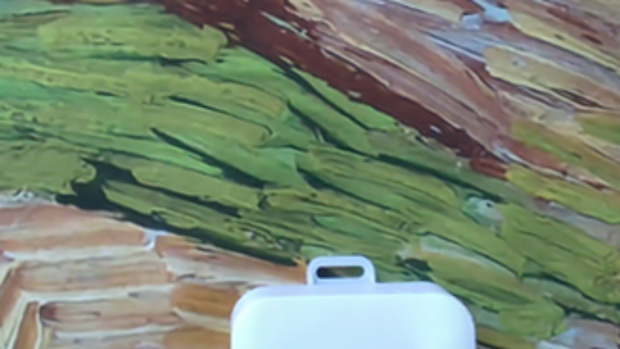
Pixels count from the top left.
### I want to know how far the surface at (413, 214) is from the camera. (Unit: centimetres) A rough figure will do.
29 centimeters

### Estimate depth: the surface at (10, 170). (Unit: centimetres) A rough figure will do.
28 centimeters

### Check whether the distance from the camera to the surface at (585, 300) is below 20 centimeters.
nope

